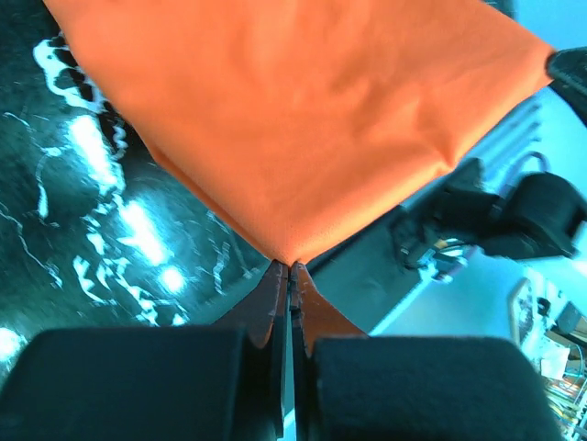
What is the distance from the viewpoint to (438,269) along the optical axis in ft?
1.624

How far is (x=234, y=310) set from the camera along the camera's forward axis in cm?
9.3

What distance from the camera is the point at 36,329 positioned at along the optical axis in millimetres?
219

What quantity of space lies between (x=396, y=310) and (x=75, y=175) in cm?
37.6

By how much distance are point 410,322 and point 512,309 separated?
331mm

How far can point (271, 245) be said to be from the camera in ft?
0.470

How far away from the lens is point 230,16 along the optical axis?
19.9cm

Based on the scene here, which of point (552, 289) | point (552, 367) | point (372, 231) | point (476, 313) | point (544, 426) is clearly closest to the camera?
point (544, 426)

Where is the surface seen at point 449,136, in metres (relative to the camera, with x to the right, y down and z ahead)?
(0.080, -0.045, 0.183)

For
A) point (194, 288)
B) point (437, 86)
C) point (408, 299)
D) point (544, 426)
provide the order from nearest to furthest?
1. point (544, 426)
2. point (437, 86)
3. point (194, 288)
4. point (408, 299)

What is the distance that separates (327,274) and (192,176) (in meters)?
0.227

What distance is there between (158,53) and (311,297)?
0.159 metres

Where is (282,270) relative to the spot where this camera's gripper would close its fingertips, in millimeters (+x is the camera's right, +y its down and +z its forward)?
(-3, -2, -19)

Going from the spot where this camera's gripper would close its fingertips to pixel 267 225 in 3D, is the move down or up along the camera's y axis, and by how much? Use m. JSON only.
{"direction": "up", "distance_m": 0.019}

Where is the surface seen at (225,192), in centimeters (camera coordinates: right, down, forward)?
(-3.0, -1.4, 15.6)

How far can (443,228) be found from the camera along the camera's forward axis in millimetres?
438

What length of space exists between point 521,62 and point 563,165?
0.639 metres

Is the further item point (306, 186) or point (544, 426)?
point (306, 186)

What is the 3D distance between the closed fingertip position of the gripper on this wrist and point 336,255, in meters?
0.227

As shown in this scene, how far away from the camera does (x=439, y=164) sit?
18.0cm

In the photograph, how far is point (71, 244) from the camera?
0.223m

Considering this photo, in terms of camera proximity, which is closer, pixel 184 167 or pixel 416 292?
pixel 184 167

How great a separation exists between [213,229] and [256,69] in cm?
13.1

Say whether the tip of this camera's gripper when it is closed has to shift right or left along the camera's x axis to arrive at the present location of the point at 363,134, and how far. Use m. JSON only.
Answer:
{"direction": "right", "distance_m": 0.036}

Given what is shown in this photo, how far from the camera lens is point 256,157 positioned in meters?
0.166

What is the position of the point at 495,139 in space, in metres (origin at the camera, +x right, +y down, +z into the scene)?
(0.301, -0.127, 0.532)

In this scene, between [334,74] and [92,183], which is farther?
[92,183]
